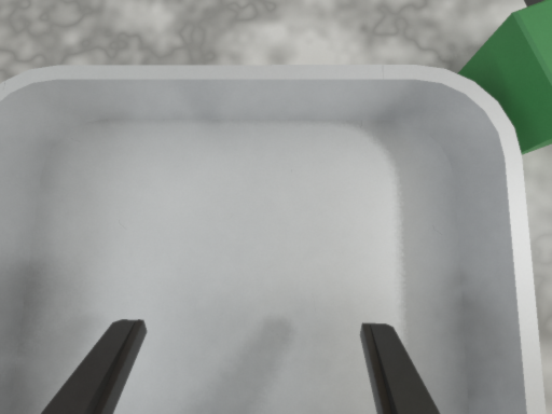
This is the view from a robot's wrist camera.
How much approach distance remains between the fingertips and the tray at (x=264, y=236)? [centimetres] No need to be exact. Roughly 4cm ahead of the tips.
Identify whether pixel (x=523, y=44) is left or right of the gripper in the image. I'm going with right.
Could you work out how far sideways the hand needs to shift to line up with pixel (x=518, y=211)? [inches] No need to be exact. 3in right to line up with pixel (x=518, y=211).
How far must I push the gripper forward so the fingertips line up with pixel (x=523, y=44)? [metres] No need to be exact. Pixel (x=523, y=44): 0.05m.
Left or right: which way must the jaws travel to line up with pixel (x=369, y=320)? Easy: right.
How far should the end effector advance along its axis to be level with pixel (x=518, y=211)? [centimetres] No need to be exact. Approx. 2cm.
